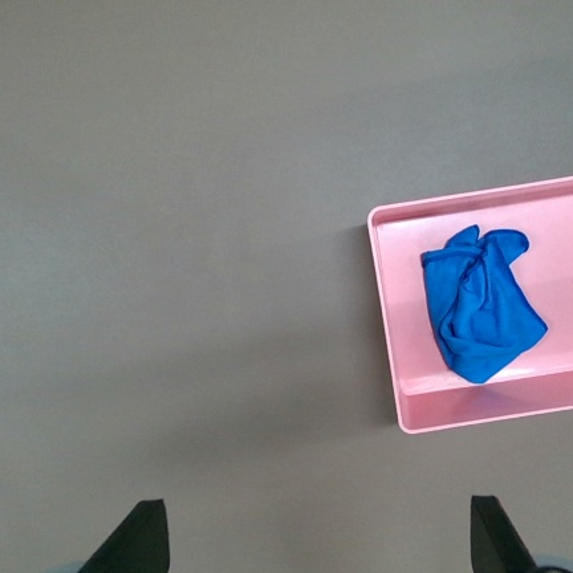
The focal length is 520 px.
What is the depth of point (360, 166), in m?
0.604
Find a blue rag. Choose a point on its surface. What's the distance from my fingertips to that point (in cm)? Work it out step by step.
Where the fingertips would meet: at (319, 507), depth ~ 16.4 cm
Blue rag: at (484, 318), depth ~ 59.9 cm
Forward = object depth - fingertip depth = 59.9 - 16.4 = 43.5 cm
Right of the fingertips ~ 16.4 cm
Down from the fingertips ~ -6.1 cm
Total distance = sqrt(forward**2 + right**2 + down**2) = sqrt(43.5**2 + 16.4**2 + (-6.1)**2) = 46.9 cm
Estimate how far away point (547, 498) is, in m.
0.663
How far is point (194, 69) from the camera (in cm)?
59.1
